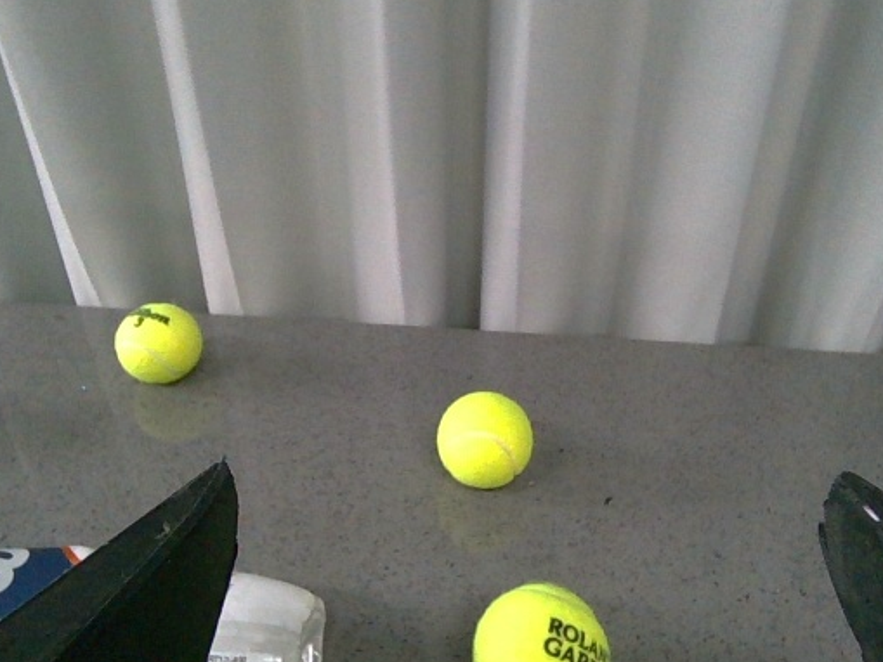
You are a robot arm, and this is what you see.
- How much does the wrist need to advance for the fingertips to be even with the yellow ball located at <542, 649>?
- 12.7 cm
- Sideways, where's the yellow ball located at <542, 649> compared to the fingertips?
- right: 2.9 cm
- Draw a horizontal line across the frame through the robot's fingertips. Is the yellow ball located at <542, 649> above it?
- no
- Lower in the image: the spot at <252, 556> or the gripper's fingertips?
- the spot at <252, 556>
